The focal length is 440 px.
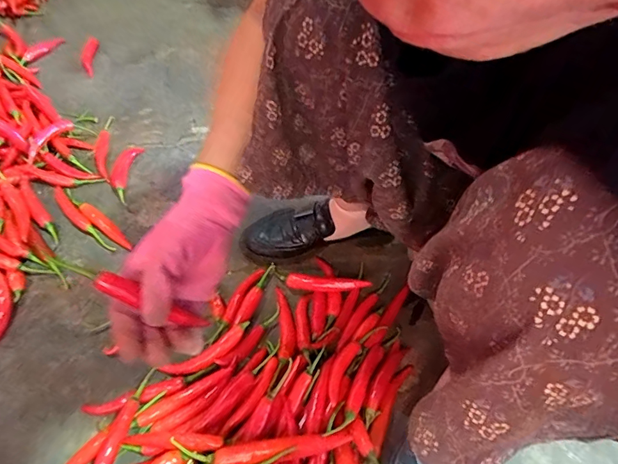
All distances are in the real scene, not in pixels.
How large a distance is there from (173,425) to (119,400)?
0.238 feet

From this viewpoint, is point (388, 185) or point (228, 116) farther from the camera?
point (228, 116)

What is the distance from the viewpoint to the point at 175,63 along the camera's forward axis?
979 millimetres

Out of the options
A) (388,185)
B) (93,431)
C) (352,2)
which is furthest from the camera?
(93,431)

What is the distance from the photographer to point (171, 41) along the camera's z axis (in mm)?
1021

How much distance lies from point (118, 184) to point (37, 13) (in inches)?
23.94

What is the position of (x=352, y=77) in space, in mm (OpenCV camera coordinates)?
(27, -97, 290)

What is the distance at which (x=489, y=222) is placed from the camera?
0.20m

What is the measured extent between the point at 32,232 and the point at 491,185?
0.66 meters

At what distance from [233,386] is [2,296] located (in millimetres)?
343

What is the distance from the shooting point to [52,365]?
0.55 meters

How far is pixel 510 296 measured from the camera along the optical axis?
185 mm

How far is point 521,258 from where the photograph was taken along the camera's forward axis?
180 millimetres

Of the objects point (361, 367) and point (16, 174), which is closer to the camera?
point (361, 367)

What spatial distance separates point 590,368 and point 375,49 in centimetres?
20.2

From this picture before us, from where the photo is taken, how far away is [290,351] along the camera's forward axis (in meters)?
0.56

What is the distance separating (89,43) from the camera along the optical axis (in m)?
0.96

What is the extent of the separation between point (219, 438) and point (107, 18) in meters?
1.02

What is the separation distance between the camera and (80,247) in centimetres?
65.2

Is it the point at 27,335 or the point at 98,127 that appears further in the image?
the point at 98,127

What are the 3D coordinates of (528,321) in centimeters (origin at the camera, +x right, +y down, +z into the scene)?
(8.9, 3.7, 17.9)

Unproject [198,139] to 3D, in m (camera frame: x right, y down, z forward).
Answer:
(-0.205, -0.167, 0.822)

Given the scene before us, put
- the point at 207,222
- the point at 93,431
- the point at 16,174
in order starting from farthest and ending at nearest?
the point at 16,174, the point at 93,431, the point at 207,222
